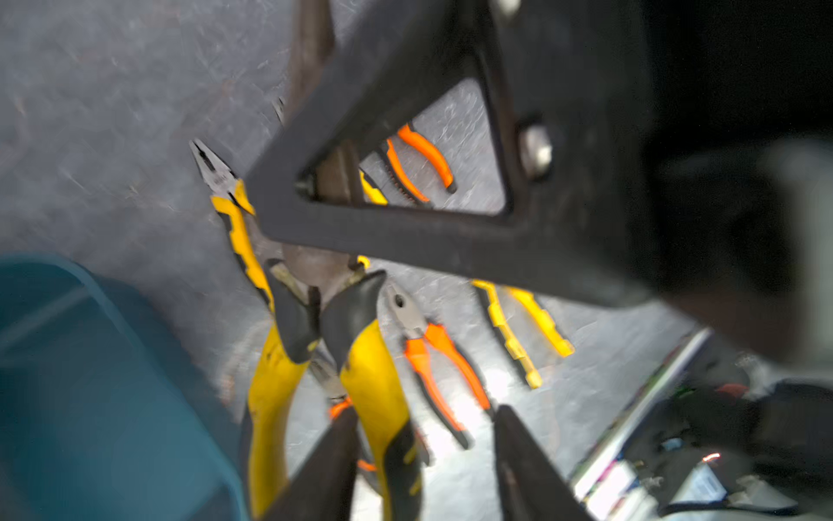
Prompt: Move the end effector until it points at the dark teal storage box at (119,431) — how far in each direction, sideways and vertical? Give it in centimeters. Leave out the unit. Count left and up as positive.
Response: 23.9, -13.2

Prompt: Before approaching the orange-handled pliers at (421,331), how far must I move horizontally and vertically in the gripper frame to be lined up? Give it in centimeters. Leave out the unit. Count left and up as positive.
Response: -0.1, -10.3

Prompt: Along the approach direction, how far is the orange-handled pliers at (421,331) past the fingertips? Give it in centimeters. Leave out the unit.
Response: 16.3

